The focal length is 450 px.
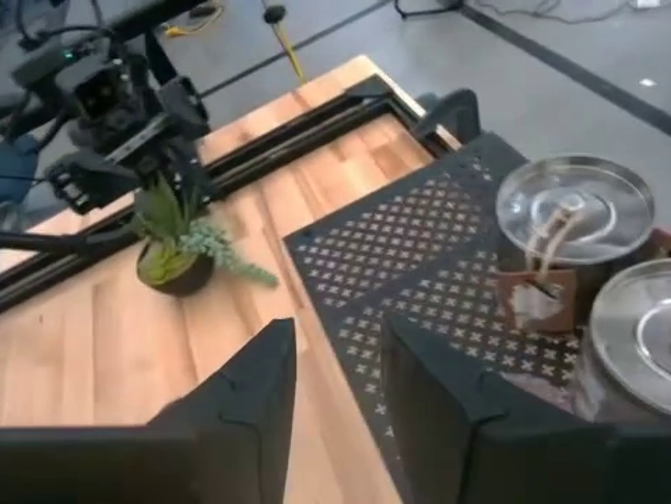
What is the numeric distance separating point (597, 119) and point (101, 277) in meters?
1.73

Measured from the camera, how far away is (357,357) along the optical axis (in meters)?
0.33

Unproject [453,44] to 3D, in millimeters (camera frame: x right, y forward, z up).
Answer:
(572, 2273, 1016)

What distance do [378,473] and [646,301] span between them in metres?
0.28

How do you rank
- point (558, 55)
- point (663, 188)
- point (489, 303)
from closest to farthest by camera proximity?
point (489, 303), point (663, 188), point (558, 55)

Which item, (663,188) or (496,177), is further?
(663,188)

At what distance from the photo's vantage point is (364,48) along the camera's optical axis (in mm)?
2492

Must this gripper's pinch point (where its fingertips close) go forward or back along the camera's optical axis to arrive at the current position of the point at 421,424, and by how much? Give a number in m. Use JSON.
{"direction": "back", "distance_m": 0.027}

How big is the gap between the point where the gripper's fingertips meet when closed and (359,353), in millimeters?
225

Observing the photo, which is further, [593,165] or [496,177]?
[496,177]

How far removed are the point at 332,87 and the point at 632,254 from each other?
64.1 cm

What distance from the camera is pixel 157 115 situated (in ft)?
1.55

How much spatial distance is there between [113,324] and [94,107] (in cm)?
30.1

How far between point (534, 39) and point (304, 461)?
2.23 m

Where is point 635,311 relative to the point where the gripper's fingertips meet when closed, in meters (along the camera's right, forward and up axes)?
(0.131, 0.102, -0.007)

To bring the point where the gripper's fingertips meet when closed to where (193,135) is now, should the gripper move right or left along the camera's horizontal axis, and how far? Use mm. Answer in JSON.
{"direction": "left", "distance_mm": 146}

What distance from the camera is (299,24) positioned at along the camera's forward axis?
290.3cm

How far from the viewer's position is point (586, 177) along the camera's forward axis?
0.26m

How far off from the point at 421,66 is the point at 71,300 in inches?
79.58

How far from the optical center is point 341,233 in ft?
1.32

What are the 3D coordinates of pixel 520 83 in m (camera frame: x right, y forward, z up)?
(0.763, 1.947, 0.699)

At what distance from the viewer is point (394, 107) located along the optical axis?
69.0 cm

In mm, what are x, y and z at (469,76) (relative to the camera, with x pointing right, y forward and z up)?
(590, 2076, 782)

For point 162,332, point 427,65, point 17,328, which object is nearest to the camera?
point 162,332

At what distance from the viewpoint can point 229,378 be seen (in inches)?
2.74

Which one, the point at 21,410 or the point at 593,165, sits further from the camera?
the point at 21,410

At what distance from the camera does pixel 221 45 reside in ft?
9.96
